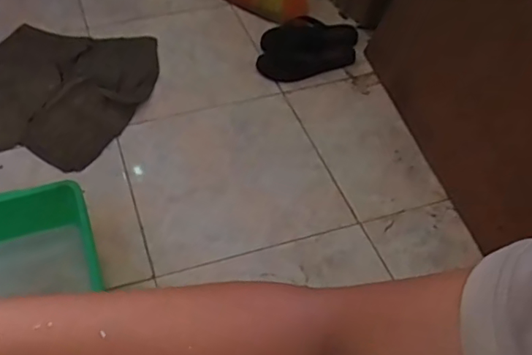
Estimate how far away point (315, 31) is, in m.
1.383
